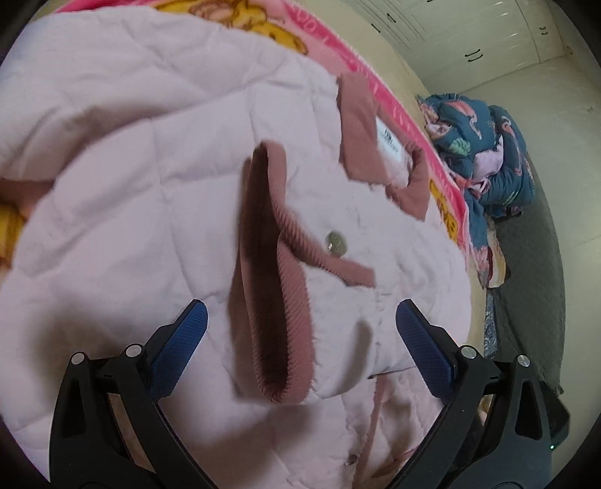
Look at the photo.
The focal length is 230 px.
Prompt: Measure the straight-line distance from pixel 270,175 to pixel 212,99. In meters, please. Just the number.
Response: 0.074

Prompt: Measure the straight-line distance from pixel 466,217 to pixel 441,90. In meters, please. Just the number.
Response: 2.294

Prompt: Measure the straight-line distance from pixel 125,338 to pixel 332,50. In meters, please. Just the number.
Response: 0.484

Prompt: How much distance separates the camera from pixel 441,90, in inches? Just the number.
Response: 74.0

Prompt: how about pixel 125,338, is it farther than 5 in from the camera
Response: no

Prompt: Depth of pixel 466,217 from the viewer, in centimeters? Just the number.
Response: 66.3

